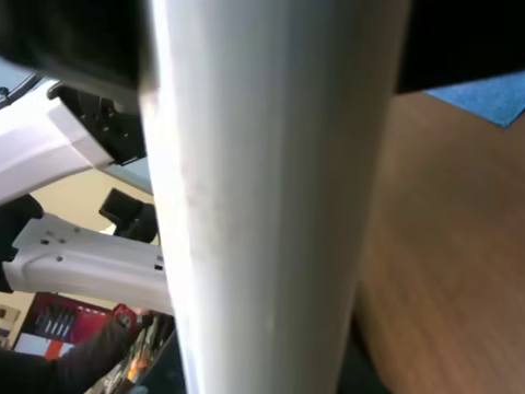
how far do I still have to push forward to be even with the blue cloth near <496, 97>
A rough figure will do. The blue cloth near <496, 97>: 31 centimeters.
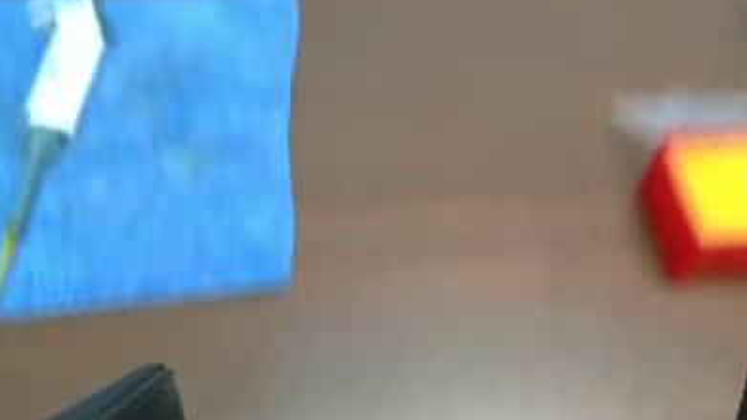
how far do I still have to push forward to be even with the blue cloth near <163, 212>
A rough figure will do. The blue cloth near <163, 212>: 29 centimeters.
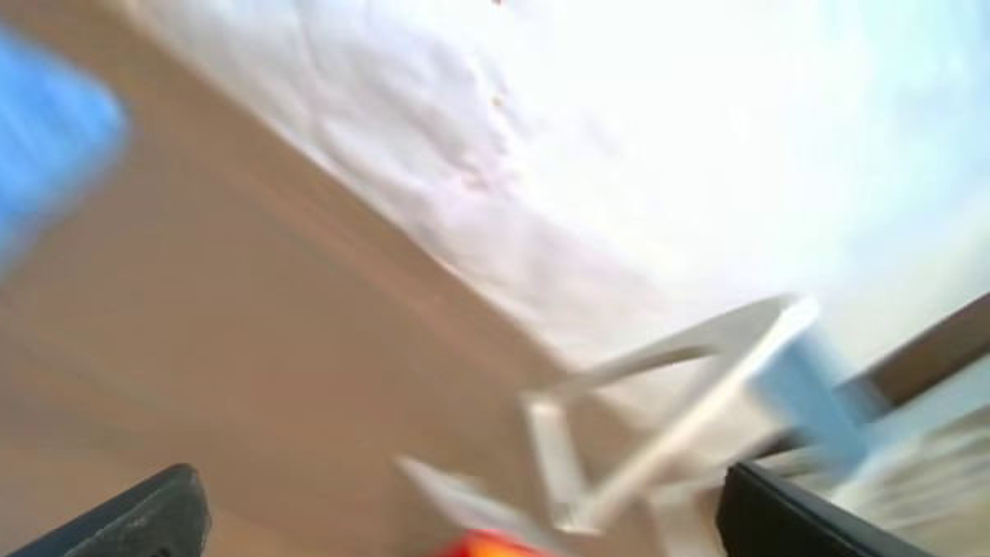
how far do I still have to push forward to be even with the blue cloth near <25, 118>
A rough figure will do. The blue cloth near <25, 118>: 24 centimeters.
